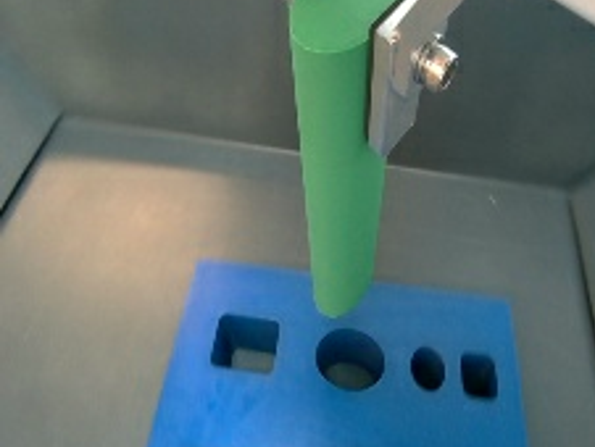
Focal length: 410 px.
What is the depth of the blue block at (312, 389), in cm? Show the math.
Real span ≈ 22.8 cm
Endpoints: (164, 389), (519, 389)
Span in pixels = 519 − 164 = 355 px
Distance from the camera = focal length × real span ÷ span in pixels = 410 × 22.8 ÷ 355 = 26.3 cm
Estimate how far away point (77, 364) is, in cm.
32.2
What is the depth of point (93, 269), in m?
0.362
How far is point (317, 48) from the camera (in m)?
0.110
